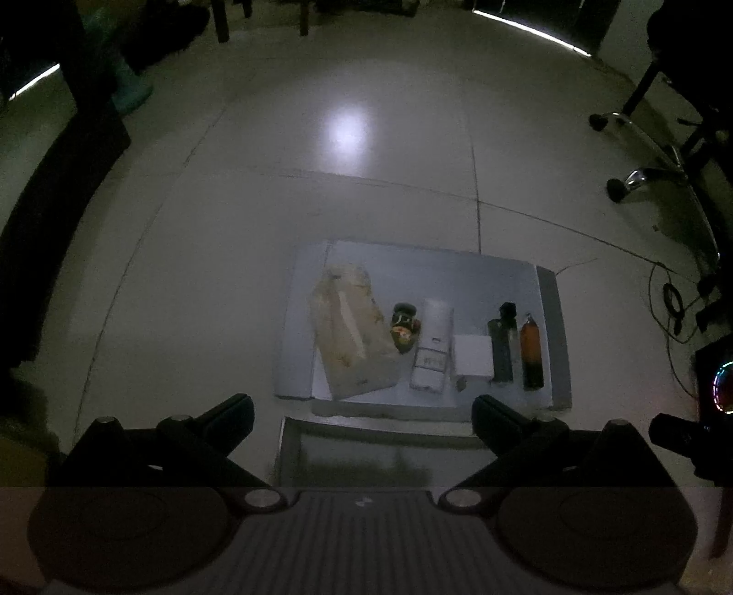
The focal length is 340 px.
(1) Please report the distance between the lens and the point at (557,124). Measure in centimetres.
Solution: 76.7 cm.
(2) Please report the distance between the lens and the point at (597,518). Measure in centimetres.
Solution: 4.5 cm.
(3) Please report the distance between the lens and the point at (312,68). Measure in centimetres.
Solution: 75.7 cm.
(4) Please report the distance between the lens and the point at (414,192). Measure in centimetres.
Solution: 59.2 cm.
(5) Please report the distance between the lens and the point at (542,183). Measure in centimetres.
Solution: 64.7 cm.
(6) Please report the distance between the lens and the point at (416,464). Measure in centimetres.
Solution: 42.2 cm.
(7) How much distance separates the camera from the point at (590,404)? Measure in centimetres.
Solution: 47.1 cm.
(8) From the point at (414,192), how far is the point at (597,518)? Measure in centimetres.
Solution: 61.0 cm.
